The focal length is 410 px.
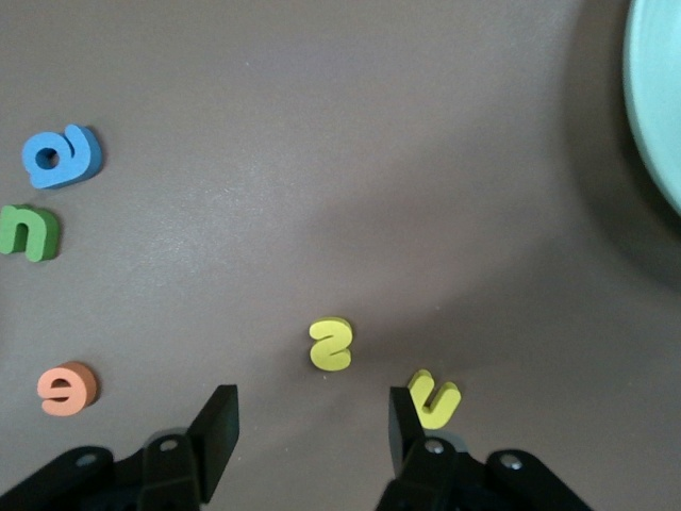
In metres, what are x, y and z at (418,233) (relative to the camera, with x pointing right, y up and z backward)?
(0.035, 0.011, -0.192)

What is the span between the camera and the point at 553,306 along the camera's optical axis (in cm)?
19.3

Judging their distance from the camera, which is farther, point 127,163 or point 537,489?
point 127,163

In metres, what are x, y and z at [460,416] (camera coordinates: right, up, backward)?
(0.058, -0.079, -0.202)

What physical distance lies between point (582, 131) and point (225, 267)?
0.175 meters

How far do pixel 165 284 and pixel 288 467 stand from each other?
11.2 centimetres

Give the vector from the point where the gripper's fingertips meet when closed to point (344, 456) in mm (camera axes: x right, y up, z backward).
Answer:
(11, -41, -44)

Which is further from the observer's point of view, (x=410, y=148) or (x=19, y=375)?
(x=19, y=375)

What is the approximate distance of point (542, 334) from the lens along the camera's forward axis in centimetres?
19.5

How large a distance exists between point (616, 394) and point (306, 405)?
15.0 centimetres

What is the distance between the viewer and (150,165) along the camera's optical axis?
0.194 m

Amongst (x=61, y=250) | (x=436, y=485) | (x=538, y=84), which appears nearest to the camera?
(x=436, y=485)

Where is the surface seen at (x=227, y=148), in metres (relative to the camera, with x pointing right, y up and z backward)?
(-0.054, 0.051, -0.191)

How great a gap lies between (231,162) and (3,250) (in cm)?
12.0

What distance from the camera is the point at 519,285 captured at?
19.2 centimetres

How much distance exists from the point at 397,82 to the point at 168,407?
194mm

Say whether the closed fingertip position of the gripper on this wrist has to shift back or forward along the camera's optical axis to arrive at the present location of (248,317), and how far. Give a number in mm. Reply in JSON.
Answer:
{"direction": "forward", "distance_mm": 37}

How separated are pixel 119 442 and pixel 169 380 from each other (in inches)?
1.79

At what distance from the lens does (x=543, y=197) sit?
0.186 m

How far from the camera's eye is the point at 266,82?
0.613ft

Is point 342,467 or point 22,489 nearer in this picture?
point 22,489

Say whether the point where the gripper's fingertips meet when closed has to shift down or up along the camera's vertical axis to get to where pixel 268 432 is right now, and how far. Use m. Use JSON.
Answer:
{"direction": "down", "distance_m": 0.029}

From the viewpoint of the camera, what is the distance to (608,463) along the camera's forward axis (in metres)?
0.201

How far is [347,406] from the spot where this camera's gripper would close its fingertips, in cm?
4.5

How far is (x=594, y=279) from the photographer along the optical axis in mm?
190

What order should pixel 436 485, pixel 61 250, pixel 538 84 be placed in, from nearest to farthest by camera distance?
pixel 436 485
pixel 538 84
pixel 61 250

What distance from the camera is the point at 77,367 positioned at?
0.206m
